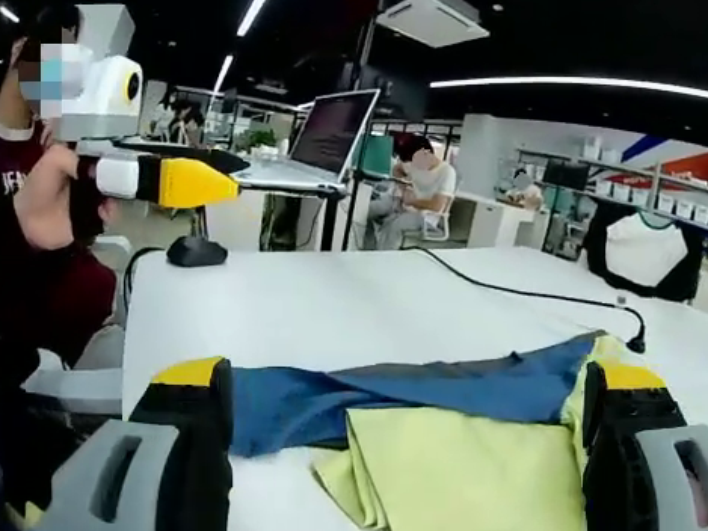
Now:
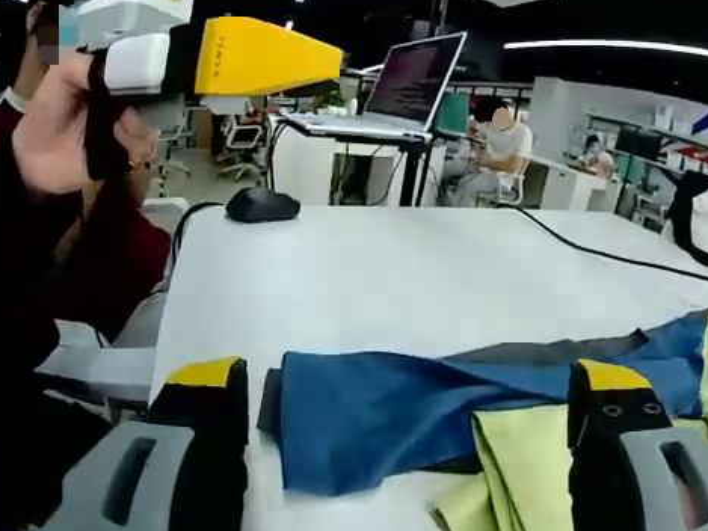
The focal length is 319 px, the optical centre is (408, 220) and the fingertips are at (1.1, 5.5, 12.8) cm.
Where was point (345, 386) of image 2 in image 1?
[253, 388]
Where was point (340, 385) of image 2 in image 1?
[250, 387]
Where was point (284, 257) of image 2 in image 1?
[217, 296]
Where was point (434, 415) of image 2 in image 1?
[316, 410]
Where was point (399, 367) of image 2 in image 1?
[295, 377]
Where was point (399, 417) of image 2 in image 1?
[291, 409]
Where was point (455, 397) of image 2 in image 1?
[333, 398]
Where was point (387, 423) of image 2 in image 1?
[282, 413]
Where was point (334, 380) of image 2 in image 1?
[247, 384]
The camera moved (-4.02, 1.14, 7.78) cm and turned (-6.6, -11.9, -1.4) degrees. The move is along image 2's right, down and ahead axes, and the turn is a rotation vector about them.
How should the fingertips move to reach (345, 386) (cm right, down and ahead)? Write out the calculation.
Match in image 1: (253, 388)
Lens distortion: too large to triangulate
Depth ≈ 15.4 cm
Right of the camera ≈ -3.4 cm
Down from the camera ≈ 9.0 cm
From the fingertips = (right, down, depth) − fingertips = (-3.4, 9.0, 15.4) − (1.1, 5.5, 12.8) = (-4.5, 3.5, 2.6) cm
Between the fingers? no
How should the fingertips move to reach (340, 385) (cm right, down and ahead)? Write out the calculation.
Match in image 1: (250, 387)
Lens distortion: too large to triangulate
Depth ≈ 15.4 cm
Right of the camera ≈ -3.7 cm
Down from the camera ≈ 9.0 cm
From the fingertips = (right, down, depth) − fingertips = (-3.7, 9.0, 15.4) − (1.1, 5.5, 12.8) = (-4.8, 3.5, 2.6) cm
Between the fingers? no
